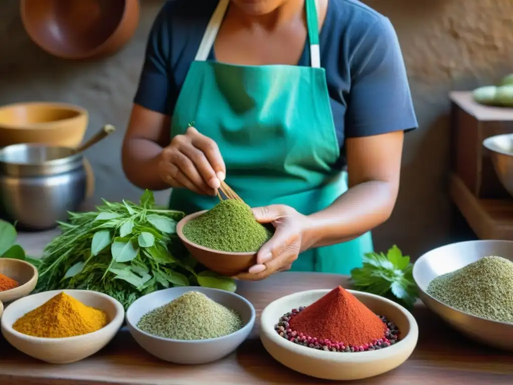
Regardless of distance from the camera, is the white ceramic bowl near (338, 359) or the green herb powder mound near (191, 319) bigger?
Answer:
the white ceramic bowl
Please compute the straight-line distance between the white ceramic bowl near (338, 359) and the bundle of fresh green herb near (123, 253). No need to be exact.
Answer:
It's about 0.4 meters.
